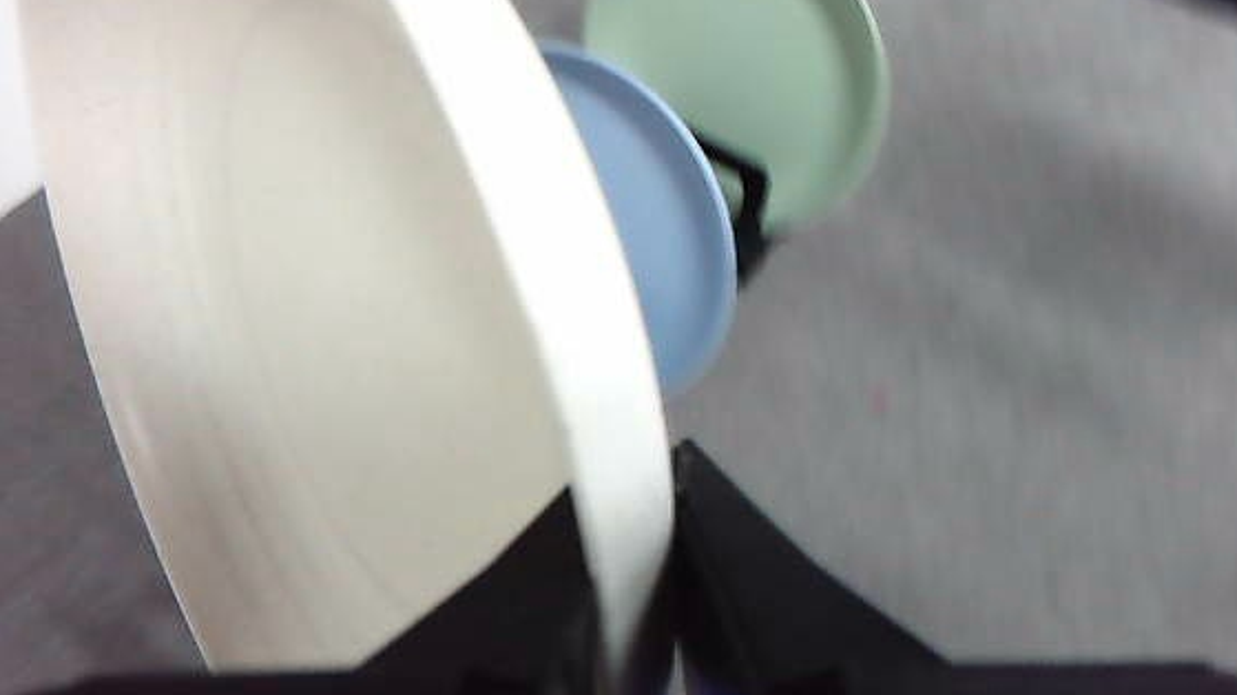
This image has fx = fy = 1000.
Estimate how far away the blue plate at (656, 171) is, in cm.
47.0
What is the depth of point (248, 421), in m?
0.203
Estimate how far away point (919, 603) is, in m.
0.510
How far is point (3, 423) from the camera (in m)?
0.562
